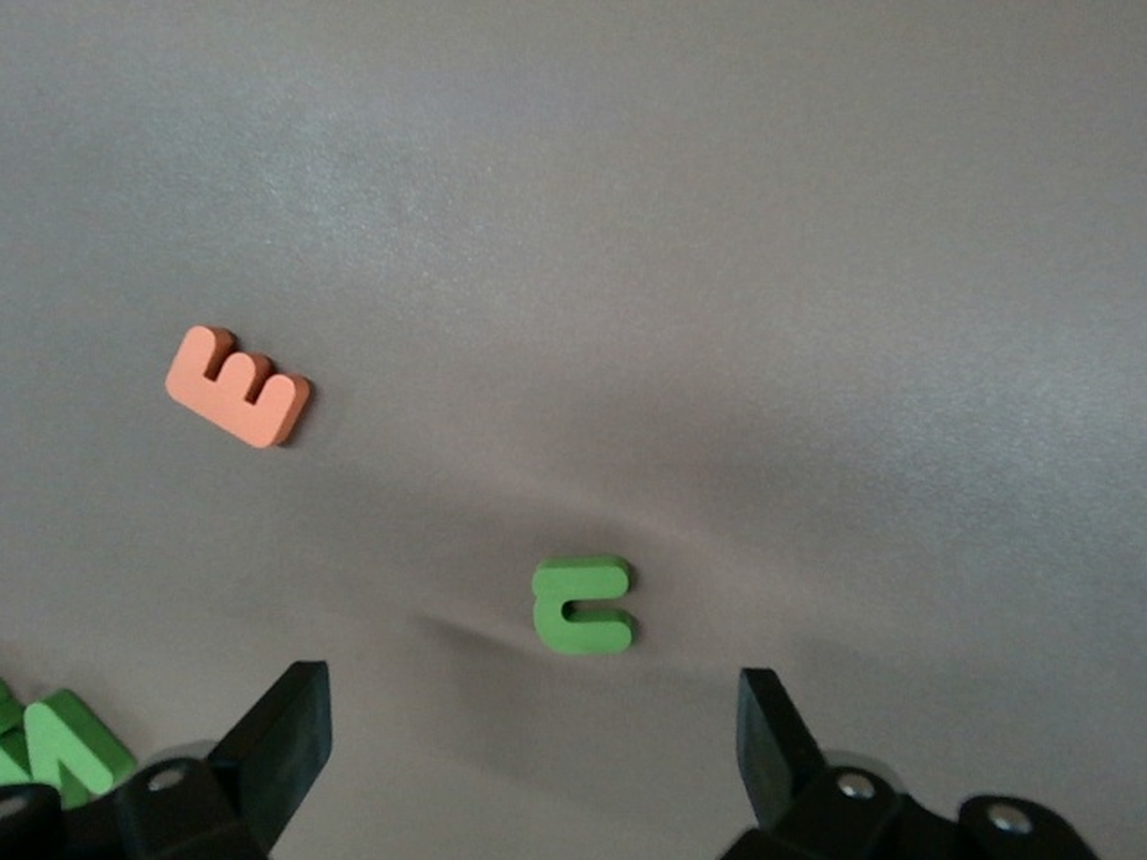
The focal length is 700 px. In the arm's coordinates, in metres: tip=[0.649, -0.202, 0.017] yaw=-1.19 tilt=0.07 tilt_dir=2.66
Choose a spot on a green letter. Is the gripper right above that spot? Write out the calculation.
Green letter: at (552, 611)
Going straight down, the gripper lands at: (545, 658)
Offset right in the image ≈ 0.003 m
Offset up in the image ≈ 0.016 m
Image right, in the arm's axes = (cos(yaw), sin(yaw)) = (cos(-1.19), sin(-1.19)) = (0.372, -0.928)
Image up, in the arm's axes = (-sin(yaw), cos(yaw)) = (0.928, 0.372)
Move = offset right × image right + offset up × image up = 0.003 × (0.372, -0.928) + 0.016 × (0.928, 0.372) = (0.016, 0.003) m
New position = tip + move = (0.649, -0.202) + (0.016, 0.003) = (0.665, -0.199) m
Length of the move = √(0.016² + 0.003²) = 0.016 m
Lined up (within 0.02 m)? 0.016 < 0.02, so yes
